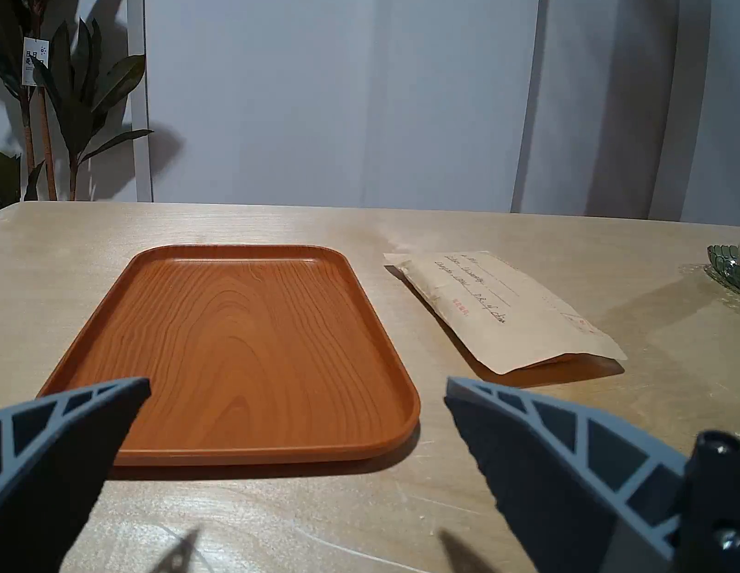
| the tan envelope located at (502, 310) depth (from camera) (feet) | 1 |
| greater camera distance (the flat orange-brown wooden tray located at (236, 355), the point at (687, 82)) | point at (687, 82) |
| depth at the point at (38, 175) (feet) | 4 |
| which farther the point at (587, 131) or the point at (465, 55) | point at (587, 131) |
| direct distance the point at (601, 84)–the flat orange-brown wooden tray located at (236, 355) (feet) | 7 |
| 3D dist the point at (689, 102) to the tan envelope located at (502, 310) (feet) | 7 |
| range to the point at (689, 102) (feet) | 6 |
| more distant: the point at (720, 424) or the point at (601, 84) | point at (601, 84) |
